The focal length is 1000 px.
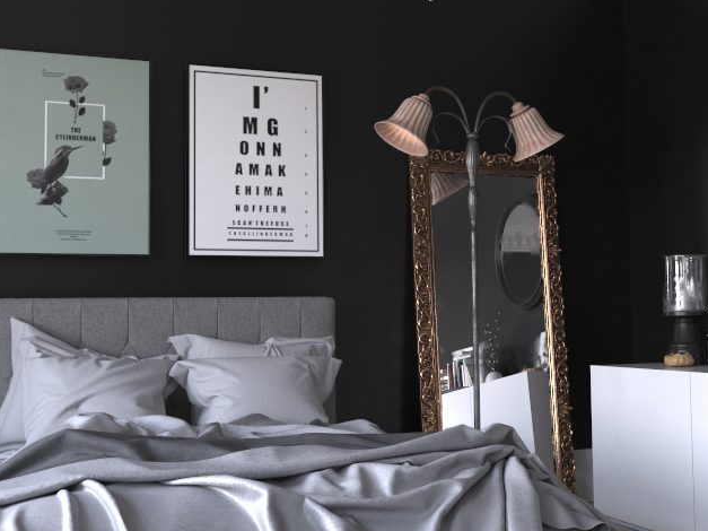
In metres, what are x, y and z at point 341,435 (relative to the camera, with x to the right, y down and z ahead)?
(-0.04, 0.62, 3.69)

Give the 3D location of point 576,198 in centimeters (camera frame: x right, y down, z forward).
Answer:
(144, -43, 637)

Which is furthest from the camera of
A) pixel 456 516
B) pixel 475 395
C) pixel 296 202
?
pixel 296 202

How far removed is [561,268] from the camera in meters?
6.31

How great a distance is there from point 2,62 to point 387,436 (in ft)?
9.79

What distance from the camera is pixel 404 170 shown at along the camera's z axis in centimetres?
601

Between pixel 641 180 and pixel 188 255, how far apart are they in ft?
9.60

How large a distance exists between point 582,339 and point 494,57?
1880mm

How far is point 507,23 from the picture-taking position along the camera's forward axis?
6285 mm

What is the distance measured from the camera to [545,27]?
6374 millimetres

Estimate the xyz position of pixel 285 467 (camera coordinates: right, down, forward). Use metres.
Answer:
(-0.22, 0.64, 3.20)

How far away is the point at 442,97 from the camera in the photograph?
6.11 meters

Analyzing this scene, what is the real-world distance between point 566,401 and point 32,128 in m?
3.43

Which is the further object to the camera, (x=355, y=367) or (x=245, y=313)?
(x=355, y=367)

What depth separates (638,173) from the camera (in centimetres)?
639

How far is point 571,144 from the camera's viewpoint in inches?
251

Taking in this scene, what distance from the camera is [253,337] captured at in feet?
18.0

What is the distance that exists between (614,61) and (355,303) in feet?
7.96

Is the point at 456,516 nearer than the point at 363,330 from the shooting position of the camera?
Yes

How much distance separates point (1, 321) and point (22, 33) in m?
1.51

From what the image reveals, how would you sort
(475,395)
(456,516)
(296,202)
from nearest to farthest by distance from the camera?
1. (456,516)
2. (475,395)
3. (296,202)

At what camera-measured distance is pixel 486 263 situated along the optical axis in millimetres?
6049

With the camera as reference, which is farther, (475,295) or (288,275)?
(288,275)
